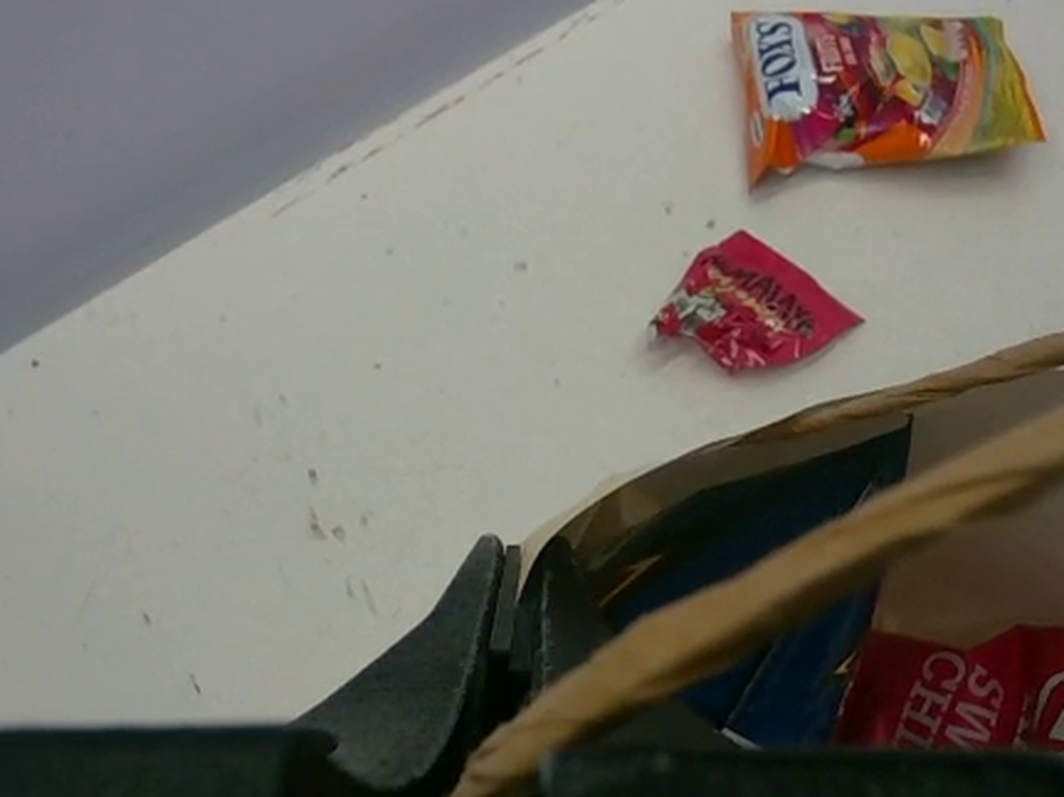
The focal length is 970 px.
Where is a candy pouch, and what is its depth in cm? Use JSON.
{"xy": [882, 87], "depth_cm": 51.7}
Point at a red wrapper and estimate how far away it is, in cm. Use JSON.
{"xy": [751, 307], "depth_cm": 48.8}
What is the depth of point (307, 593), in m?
0.470
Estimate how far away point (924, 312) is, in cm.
48.8
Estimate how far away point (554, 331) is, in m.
0.521
